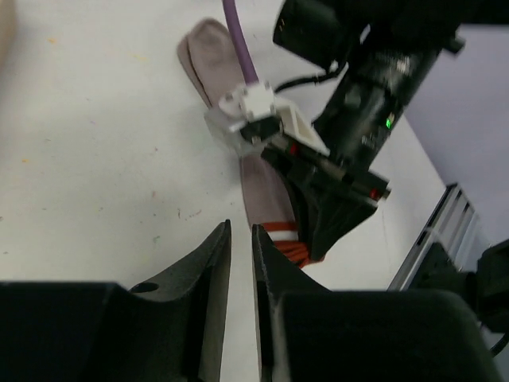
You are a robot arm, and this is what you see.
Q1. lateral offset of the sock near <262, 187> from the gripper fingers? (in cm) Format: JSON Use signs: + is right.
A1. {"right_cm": 1.4}

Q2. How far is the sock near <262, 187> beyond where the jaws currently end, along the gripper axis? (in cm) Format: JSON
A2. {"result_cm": 13.7}

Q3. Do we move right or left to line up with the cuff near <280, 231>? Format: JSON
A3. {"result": "right"}

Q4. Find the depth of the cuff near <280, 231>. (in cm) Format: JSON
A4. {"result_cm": 31.8}

